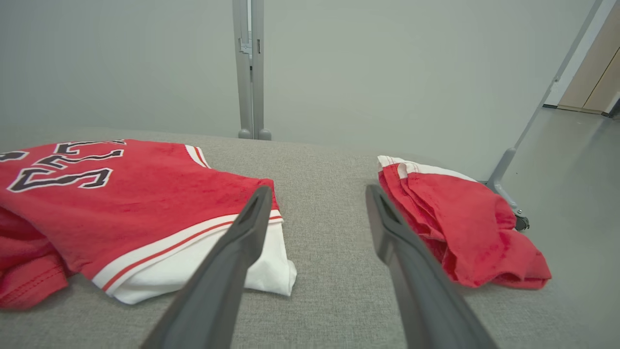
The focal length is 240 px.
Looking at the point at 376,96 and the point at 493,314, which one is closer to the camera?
the point at 493,314

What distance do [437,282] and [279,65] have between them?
0.682 m

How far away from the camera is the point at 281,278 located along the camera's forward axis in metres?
0.196

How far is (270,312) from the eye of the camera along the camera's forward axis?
0.606 ft

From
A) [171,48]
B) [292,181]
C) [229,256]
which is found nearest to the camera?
[229,256]

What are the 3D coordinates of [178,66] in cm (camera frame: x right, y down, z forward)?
(-34.8, -28.6, 62.5)

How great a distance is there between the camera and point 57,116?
651mm

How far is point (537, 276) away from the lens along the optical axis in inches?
9.05

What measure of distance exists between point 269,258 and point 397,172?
0.191 metres

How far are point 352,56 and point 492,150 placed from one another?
641mm

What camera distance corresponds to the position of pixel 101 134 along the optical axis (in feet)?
1.246

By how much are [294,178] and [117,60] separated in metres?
0.624

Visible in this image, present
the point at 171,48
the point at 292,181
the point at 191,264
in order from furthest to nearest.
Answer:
the point at 171,48 > the point at 292,181 > the point at 191,264

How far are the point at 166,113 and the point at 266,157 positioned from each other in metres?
0.487

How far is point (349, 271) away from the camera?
0.730ft

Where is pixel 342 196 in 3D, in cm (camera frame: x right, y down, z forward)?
(4.4, 2.9, 31.4)

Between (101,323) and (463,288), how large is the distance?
302mm

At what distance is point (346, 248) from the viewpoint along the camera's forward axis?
0.799 ft

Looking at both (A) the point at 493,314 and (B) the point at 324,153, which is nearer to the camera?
(A) the point at 493,314

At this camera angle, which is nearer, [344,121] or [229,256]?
[229,256]

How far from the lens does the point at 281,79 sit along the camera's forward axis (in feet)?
2.200

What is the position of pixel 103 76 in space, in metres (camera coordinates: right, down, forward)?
(-0.549, -0.260, 0.615)

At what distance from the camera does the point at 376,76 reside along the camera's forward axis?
68.6 cm
